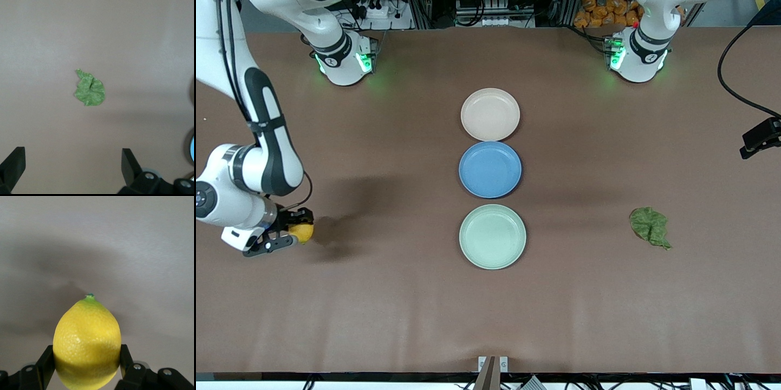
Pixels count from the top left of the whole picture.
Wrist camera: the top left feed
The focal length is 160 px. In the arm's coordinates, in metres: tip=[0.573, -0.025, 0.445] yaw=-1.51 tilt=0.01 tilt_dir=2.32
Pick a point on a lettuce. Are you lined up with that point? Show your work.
Lettuce: pixel (90, 88)
Going straight down, the gripper lands at: (82, 99)
Offset right in the image ≈ 0.028 m
Offset up in the image ≈ 0.040 m
Image right, in the arm's axes = (cos(yaw), sin(yaw)) = (cos(-1.51), sin(-1.51)) = (0.061, -0.998)
Image up, in the arm's axes = (-sin(yaw), cos(yaw)) = (0.998, 0.061)
Move = offset right × image right + offset up × image up = 0.028 × (0.061, -0.998) + 0.040 × (0.998, 0.061) = (0.042, -0.026) m
Goal = tip + move = (0.573, -0.025) + (0.042, -0.026) = (0.615, -0.051) m
Length of the move = √(0.042² + (-0.026)²) = 0.049 m
Lined up (within 0.02 m)? 0.049 ≥ 0.02, so no
